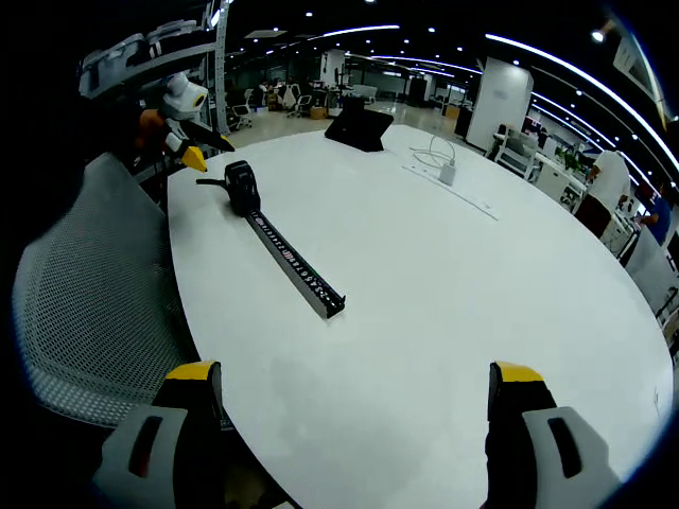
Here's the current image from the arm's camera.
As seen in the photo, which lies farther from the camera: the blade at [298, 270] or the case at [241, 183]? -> the case
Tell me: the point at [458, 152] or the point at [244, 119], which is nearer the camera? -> the point at [458, 152]
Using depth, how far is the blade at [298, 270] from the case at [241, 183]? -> approximately 18.8 centimetres
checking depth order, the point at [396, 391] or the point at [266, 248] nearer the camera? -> the point at [396, 391]
